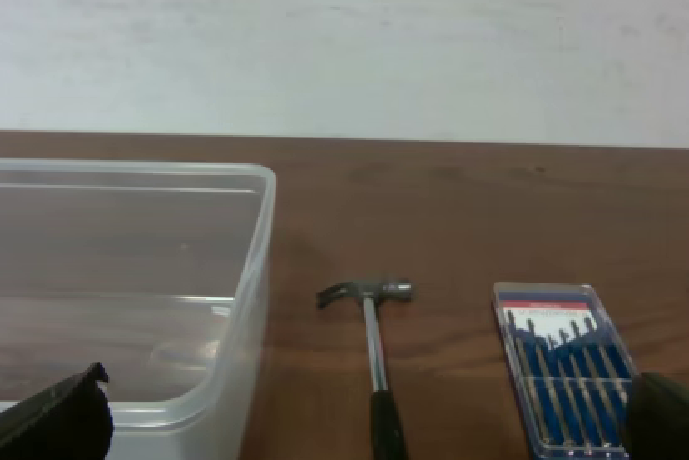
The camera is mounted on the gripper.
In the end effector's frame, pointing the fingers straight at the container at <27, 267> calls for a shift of 22 centimetres left and 11 centimetres down.
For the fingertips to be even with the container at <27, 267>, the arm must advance 24 centimetres.
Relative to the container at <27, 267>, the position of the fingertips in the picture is lower.
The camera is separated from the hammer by 38 centimetres.
